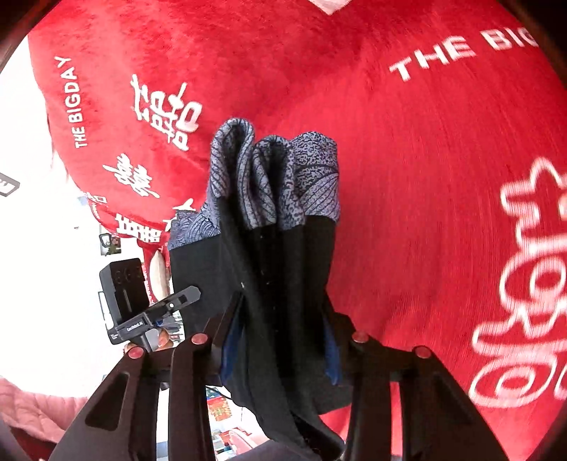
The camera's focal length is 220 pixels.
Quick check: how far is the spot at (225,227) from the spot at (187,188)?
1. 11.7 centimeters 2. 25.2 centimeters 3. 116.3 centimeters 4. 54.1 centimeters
4

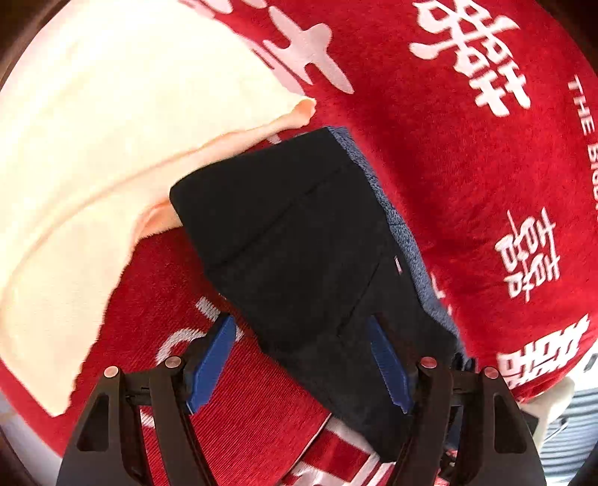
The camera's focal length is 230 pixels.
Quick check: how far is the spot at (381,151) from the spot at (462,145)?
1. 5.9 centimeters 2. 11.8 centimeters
2

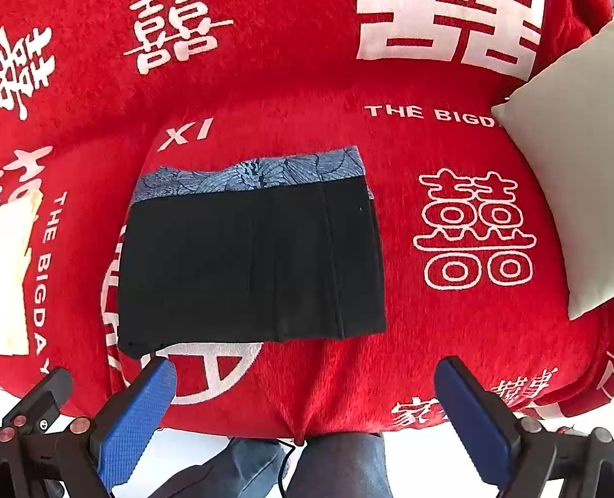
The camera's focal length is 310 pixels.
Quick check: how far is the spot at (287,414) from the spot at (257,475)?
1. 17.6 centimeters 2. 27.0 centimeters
2

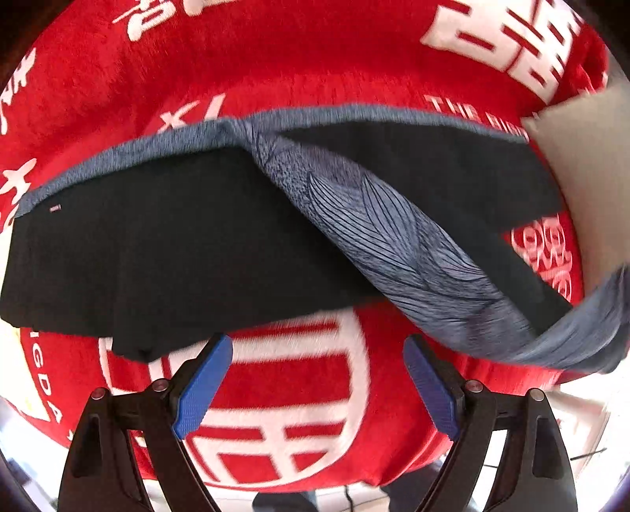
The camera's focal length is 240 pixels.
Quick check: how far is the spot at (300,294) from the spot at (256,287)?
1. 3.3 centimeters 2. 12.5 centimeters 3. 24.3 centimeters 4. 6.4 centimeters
1

